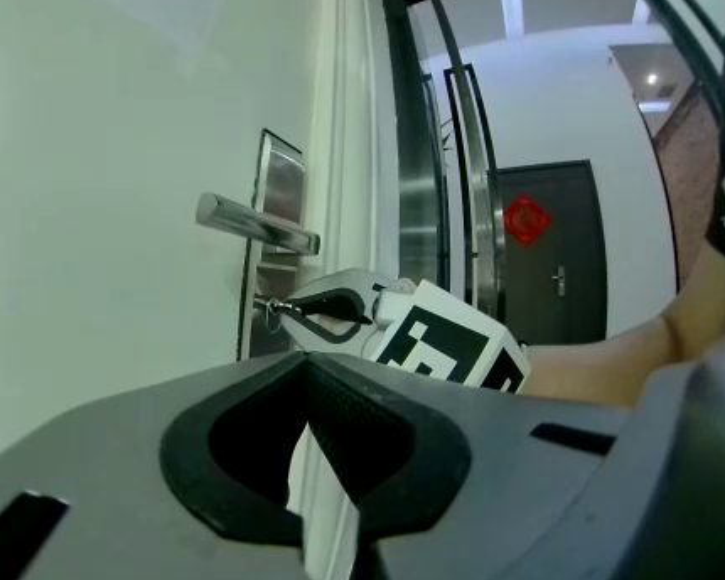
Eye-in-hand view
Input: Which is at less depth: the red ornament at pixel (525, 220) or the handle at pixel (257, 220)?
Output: handle
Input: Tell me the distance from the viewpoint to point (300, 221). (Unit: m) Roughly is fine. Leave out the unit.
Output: 0.30
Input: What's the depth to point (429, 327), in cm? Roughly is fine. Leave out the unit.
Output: 15
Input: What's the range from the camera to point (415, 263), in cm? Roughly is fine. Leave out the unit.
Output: 65
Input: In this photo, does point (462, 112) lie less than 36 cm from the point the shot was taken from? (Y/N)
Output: N
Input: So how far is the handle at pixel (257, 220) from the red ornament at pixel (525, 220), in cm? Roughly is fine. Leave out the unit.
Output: 430
